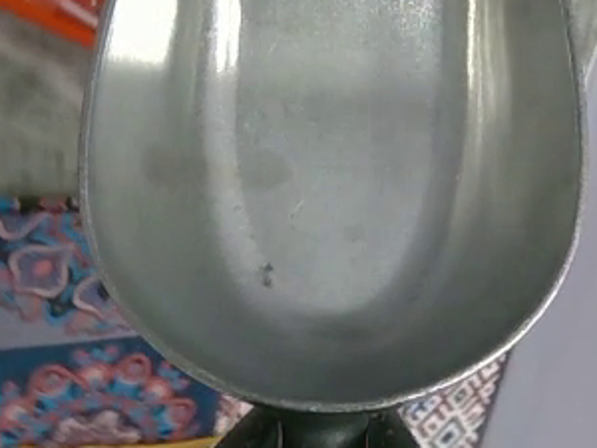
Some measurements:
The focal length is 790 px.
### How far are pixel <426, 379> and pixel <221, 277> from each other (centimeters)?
3.7 cm

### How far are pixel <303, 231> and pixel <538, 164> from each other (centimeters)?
4.0 cm

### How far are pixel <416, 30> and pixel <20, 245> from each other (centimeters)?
18.2 cm

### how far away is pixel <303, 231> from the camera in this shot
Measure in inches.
5.3 in

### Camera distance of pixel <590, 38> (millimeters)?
429 mm

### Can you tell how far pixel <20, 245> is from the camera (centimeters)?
27.6 cm

